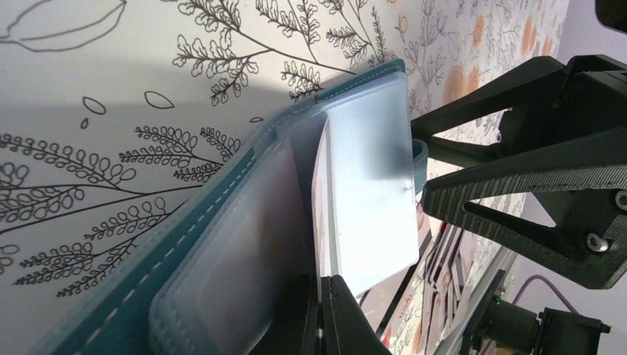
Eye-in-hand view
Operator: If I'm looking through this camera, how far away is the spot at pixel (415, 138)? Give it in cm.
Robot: 16.5 cm
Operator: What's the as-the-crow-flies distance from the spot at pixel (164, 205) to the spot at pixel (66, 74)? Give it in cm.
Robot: 3.5 cm
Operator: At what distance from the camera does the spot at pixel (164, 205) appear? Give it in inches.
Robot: 3.1 in
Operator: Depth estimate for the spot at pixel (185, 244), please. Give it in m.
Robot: 0.076 m
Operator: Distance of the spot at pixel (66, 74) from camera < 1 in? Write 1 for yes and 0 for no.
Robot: 0
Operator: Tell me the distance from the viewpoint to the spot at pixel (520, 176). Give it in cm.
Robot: 11.2 cm
